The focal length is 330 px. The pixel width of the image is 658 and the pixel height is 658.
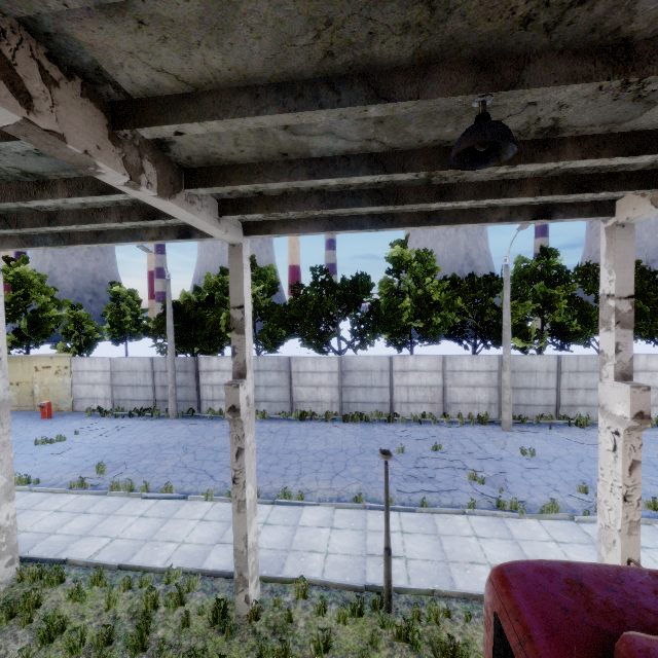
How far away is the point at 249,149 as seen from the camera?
4062 mm

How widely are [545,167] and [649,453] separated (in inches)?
650

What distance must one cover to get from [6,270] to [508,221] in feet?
119

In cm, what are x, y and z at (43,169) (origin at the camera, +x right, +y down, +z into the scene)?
(-387, -217, 446)

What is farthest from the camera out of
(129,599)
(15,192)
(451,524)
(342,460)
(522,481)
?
(342,460)

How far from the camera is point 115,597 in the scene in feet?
23.0

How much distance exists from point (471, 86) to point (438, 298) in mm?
19732

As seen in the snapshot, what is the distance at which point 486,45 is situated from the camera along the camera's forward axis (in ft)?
8.73

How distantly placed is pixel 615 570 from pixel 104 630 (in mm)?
8384

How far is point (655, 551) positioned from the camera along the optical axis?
8.33 m

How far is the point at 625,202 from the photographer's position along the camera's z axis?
5.45 metres

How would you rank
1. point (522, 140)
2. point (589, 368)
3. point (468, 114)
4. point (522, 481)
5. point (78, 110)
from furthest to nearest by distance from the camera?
1. point (589, 368)
2. point (522, 481)
3. point (522, 140)
4. point (468, 114)
5. point (78, 110)

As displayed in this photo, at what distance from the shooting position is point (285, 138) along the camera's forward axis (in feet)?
12.6

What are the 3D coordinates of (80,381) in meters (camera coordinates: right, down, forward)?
(-16.64, 3.55, 22.05)

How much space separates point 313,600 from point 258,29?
9345 mm

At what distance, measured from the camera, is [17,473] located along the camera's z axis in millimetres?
13383

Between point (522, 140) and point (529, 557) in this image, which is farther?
point (529, 557)

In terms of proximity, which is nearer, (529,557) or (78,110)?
(78,110)

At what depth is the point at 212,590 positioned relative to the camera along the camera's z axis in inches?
292

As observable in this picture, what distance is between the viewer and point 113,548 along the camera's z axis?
29.0ft

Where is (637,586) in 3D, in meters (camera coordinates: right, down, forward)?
(2.66, 2.22, 2.84)

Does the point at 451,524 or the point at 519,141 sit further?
the point at 451,524

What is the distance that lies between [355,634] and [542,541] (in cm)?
575
